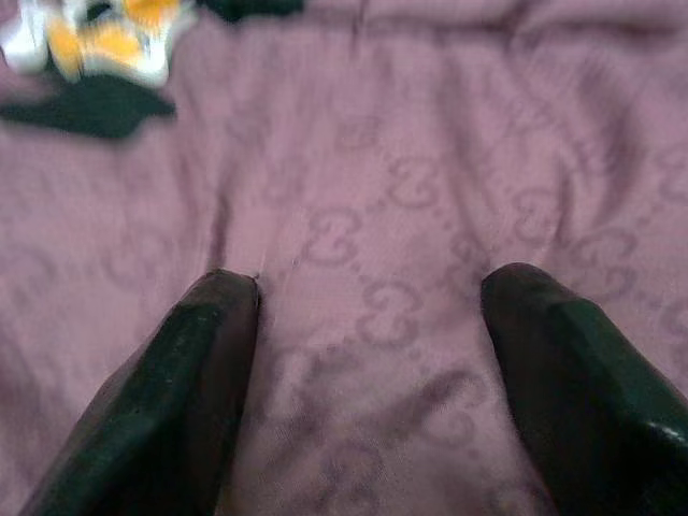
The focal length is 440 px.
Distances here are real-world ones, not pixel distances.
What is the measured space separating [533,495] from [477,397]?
1.8 cm

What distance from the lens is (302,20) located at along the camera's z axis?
0.154 meters

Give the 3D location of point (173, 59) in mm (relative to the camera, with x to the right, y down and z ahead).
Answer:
(-58, -67, 150)

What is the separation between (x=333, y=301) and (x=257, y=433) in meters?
0.032

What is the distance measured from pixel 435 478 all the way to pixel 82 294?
0.279 ft

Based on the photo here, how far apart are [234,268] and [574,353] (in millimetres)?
73

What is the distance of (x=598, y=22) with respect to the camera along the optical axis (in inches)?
5.01

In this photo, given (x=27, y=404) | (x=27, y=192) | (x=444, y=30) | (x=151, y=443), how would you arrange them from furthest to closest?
(x=444, y=30), (x=27, y=192), (x=27, y=404), (x=151, y=443)

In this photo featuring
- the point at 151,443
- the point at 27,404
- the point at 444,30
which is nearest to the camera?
the point at 151,443

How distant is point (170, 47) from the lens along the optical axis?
15.4 cm

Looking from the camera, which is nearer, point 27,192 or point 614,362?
point 614,362

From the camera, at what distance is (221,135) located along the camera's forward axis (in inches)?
4.91

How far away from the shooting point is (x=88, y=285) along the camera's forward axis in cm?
10.1

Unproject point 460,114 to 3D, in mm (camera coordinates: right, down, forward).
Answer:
(33, -40, 125)

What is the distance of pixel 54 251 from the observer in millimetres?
104

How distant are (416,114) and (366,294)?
57mm

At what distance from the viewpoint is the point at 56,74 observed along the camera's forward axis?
0.498 ft

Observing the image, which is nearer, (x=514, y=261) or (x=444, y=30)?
(x=514, y=261)

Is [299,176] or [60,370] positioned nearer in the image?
[60,370]

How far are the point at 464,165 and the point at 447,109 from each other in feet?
0.065

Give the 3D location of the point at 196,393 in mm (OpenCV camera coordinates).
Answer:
(-21, 19, 62)

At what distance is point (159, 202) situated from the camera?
0.111m

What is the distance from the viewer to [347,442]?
0.276ft
